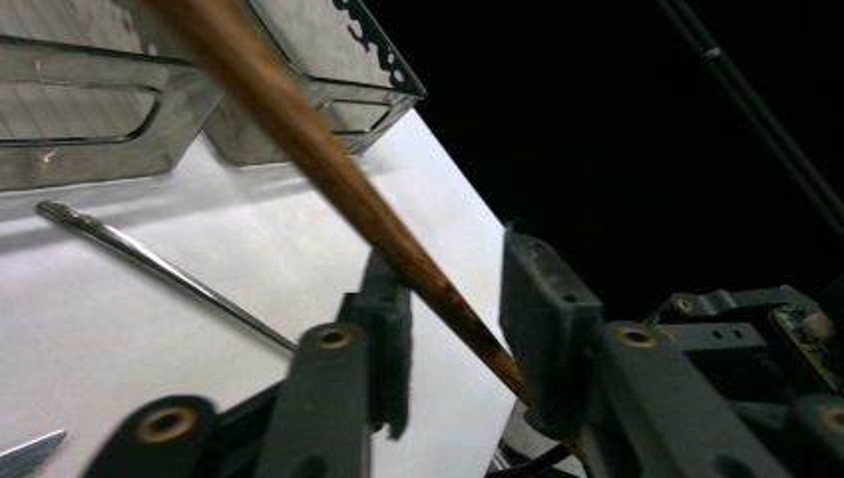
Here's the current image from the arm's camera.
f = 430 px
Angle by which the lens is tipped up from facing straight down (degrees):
60
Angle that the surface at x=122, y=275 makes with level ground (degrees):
0
